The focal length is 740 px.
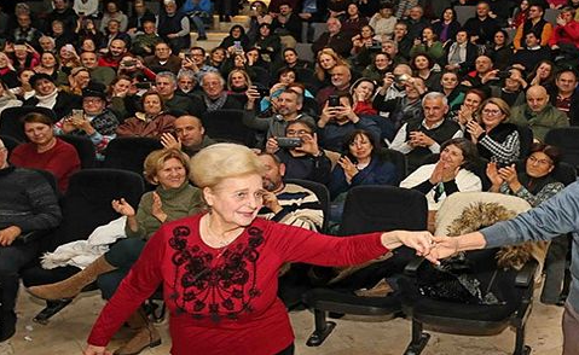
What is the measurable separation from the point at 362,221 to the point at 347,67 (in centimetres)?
327

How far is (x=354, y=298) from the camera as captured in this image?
12.4 ft

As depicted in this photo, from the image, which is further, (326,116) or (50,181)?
(326,116)

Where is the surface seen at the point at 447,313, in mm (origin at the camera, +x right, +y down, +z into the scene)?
(761, 654, 3496)

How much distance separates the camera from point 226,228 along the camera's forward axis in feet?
7.33

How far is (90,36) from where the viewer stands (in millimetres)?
10798

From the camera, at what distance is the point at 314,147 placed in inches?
188

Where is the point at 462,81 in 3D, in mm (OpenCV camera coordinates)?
(1830, -1019, 7764)

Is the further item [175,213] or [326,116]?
[326,116]

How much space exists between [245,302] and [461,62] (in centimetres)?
709

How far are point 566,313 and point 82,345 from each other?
8.98ft

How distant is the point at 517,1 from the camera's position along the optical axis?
10.3 m

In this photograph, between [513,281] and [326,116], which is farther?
[326,116]

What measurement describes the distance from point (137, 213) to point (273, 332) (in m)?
2.07

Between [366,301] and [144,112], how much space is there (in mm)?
3253

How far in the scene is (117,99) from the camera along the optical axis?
22.4 feet

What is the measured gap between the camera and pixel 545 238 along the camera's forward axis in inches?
97.2

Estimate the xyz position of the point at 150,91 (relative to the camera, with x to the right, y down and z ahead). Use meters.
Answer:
(-1.19, -0.74, 6.57)

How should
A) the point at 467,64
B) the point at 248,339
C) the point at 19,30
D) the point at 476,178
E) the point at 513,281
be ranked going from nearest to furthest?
the point at 248,339
the point at 513,281
the point at 476,178
the point at 467,64
the point at 19,30

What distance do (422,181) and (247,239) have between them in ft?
8.39

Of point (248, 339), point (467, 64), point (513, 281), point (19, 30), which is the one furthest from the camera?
point (19, 30)

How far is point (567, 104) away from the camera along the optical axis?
646 cm

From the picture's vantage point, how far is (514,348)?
3.85m
